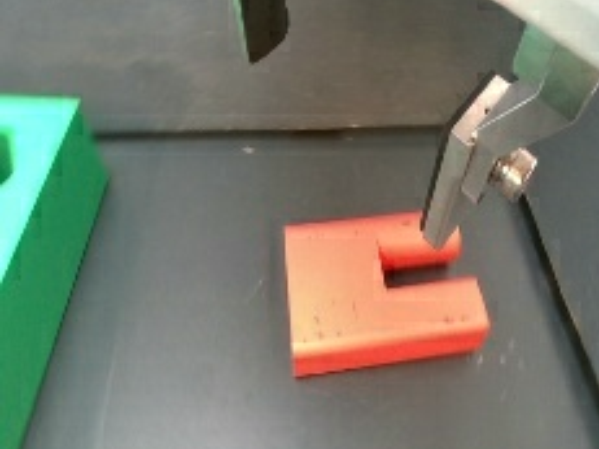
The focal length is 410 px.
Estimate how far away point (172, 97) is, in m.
0.28
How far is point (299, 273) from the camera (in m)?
0.21
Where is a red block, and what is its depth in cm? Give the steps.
Pixel: (343, 315)
Edge pixels: (291, 301), (476, 280)
Span in pixels = sqrt((476 - 291)**2 + (301 - 280)**2) = 186 px
True span ~ 9.8 cm
Depth = focal length * true span / span in pixels = 410 * 9.8 / 186 = 21.6 cm
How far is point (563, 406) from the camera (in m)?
0.21
